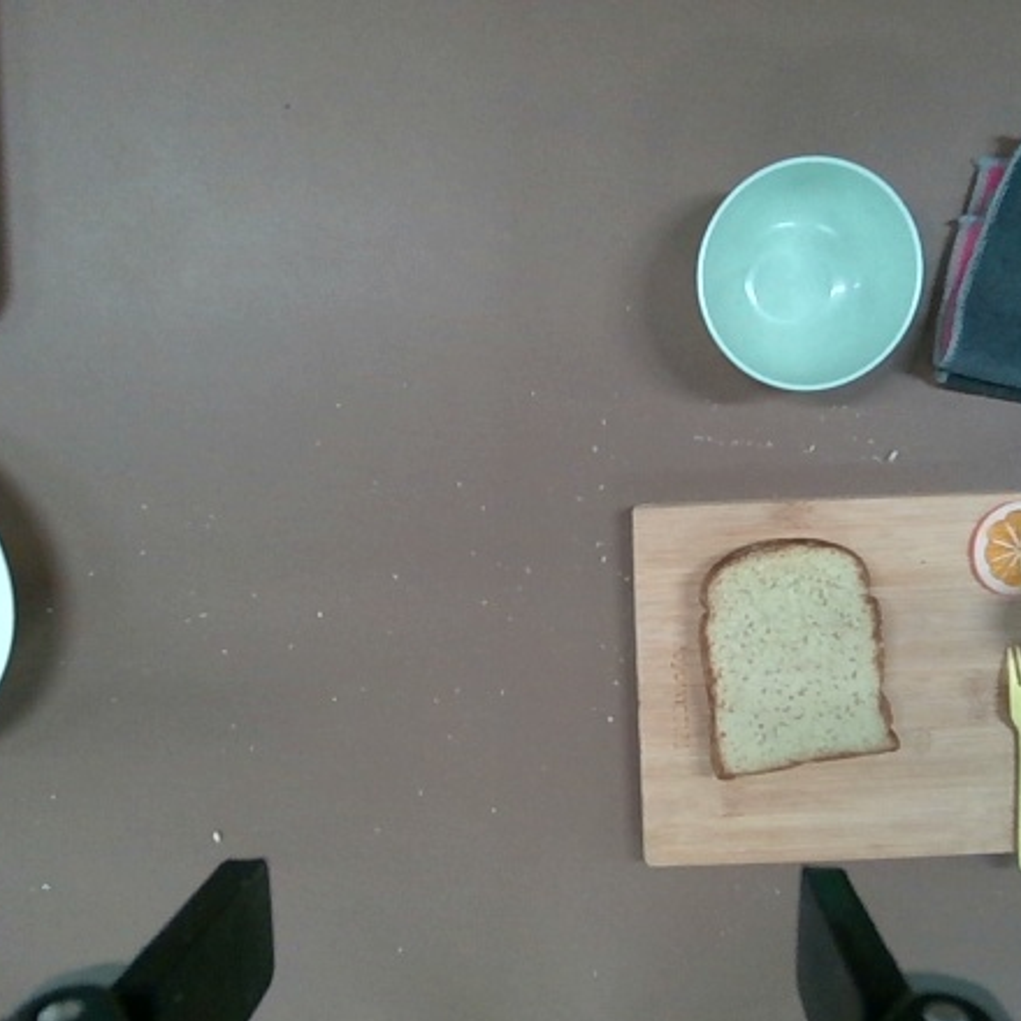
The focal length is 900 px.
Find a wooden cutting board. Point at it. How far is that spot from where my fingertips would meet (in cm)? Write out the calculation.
Where the fingertips would meet: at (542, 887), depth ≈ 16.4 cm
Wooden cutting board: at (929, 799), depth ≈ 57.9 cm
Forward = object depth - fingertip depth = 57.9 - 16.4 = 41.5 cm
Right of the fingertips ≈ 22.2 cm
Down from the fingertips ≈ 9.5 cm
Straight-line distance = sqrt(forward^2 + right^2 + down^2) = sqrt(41.5^2 + 22.2^2 + 9.5^2) = 48.0 cm
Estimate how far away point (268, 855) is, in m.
0.60
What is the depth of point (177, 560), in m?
0.56
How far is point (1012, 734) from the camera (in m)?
0.57
